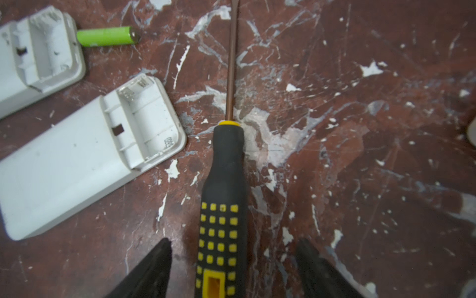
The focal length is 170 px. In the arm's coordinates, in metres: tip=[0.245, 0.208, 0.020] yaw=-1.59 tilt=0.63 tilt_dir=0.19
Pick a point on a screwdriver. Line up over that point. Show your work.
Screwdriver: at (223, 206)
Where the gripper would land: (229, 246)
Gap right in the image ≈ 0.000 m
Gap up in the image ≈ 0.022 m
Image right, in the arm's axes = (cos(yaw), sin(yaw)) = (cos(-1.59), sin(-1.59)) = (-0.019, -1.000)
Image up, in the arm's axes = (-sin(yaw), cos(yaw)) = (1.000, -0.019)
Move = gap right × image right + gap up × image up = 0.000 × (-0.019, -1.000) + 0.022 × (1.000, -0.019) = (0.022, 0.000) m
Target = tip + move = (0.245, 0.208) + (0.022, 0.000) = (0.267, 0.208) m
Distance to move = √(0.022² + 0.000²) = 0.022 m
Lined up before the move (within 0.02 m)? 0.022 ≥ 0.02, so no
